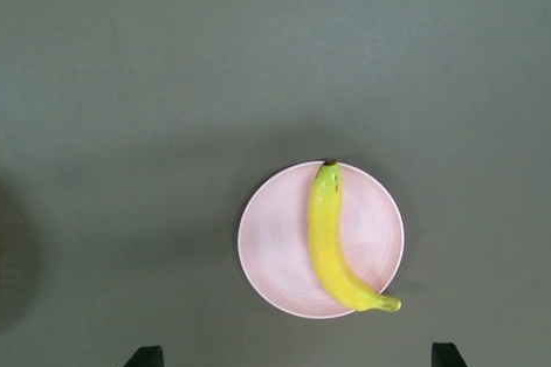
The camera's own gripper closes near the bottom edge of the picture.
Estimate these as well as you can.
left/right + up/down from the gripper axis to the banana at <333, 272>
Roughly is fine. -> Move the gripper 0.02 metres to the right and 0.08 metres down.
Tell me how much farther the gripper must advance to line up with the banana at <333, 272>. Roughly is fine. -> The banana at <333, 272>: 0.36 metres.
